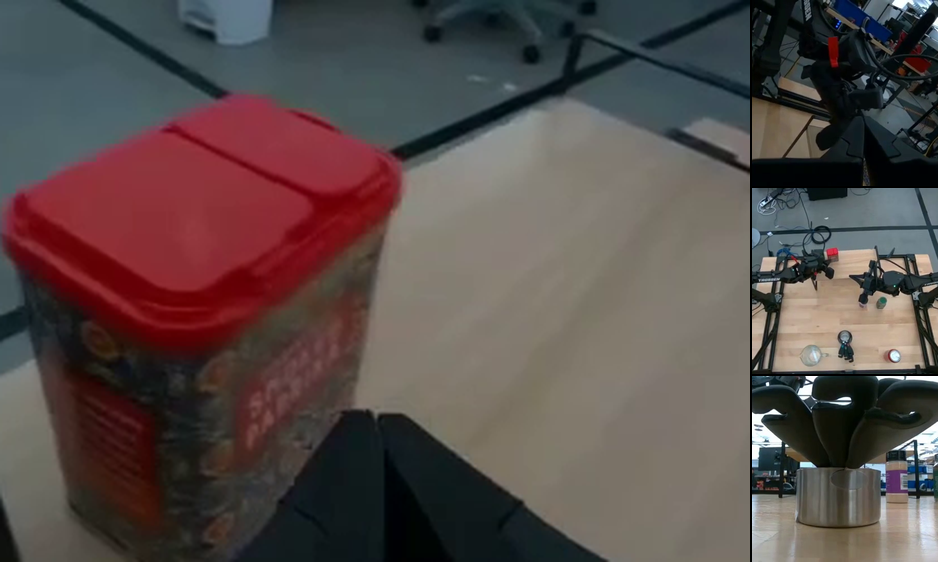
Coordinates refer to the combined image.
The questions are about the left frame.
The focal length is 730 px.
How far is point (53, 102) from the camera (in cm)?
222.5
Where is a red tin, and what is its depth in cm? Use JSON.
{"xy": [193, 331], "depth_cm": 10.7}
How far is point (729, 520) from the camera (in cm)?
18.1
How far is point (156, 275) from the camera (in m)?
0.108
